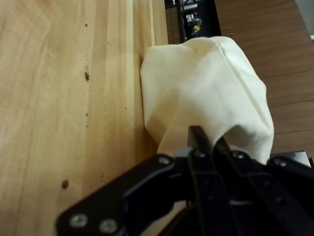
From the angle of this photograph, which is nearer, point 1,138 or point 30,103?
point 1,138

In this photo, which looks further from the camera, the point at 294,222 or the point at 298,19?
the point at 298,19

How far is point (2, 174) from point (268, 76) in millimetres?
3461

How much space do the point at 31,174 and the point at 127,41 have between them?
25.3 centimetres

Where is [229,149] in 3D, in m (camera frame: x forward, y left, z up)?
(0.135, -0.039, -0.017)

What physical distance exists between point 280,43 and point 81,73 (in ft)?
12.292

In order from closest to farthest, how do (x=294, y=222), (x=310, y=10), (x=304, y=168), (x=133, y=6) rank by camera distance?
(x=294, y=222), (x=304, y=168), (x=133, y=6), (x=310, y=10)

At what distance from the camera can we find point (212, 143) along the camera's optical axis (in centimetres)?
15.6

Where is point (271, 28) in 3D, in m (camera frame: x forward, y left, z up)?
(3.507, -1.623, 1.272)

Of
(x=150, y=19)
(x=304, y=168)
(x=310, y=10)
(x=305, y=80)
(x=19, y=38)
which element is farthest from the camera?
(x=310, y=10)

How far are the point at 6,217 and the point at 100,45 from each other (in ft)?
0.594

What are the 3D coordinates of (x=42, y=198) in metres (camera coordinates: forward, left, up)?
(0.138, 0.062, -0.044)

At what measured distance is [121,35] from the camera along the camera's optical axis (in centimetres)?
32.7

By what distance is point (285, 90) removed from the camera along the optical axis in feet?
10.023

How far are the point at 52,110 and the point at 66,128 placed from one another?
0.017m

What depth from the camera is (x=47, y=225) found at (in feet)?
0.451

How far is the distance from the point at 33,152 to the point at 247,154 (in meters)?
0.114

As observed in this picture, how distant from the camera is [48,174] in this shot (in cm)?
14.7

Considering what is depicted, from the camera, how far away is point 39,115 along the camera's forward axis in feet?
0.483

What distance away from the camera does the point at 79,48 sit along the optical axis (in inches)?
8.18

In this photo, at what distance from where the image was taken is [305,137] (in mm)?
2753

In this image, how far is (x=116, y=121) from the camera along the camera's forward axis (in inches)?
9.97

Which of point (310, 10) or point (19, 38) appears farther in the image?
point (310, 10)
